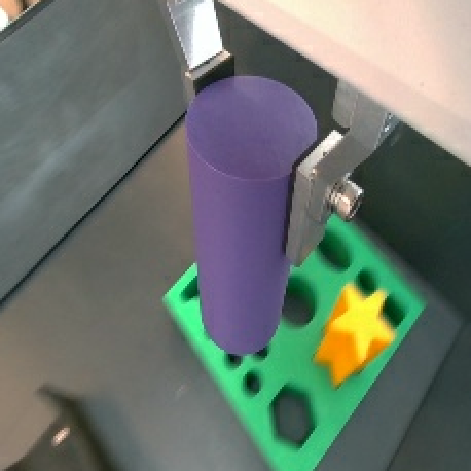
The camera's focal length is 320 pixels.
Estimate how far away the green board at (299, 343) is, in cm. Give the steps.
Actual size ≈ 24.3 cm
Edge pixels: (222, 394), (400, 278)
Size in the image = sqrt((400 - 222)^2 + (394 - 278)^2) = 212 px
Depth = focal length * actual size / size in the image = 320 * 24.3 / 212 = 36.7 cm
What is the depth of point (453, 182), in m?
0.358
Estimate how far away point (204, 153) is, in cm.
11.1
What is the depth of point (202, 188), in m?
0.118
